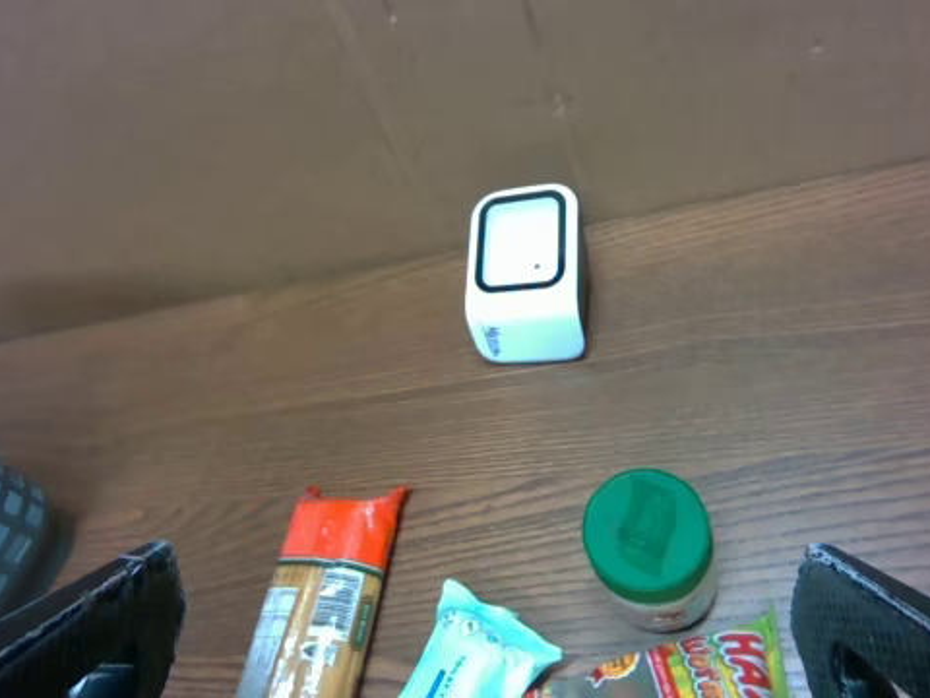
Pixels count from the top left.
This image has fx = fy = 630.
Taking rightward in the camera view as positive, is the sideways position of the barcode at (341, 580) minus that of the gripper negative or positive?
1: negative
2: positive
1
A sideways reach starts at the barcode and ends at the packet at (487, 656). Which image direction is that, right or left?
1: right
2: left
1
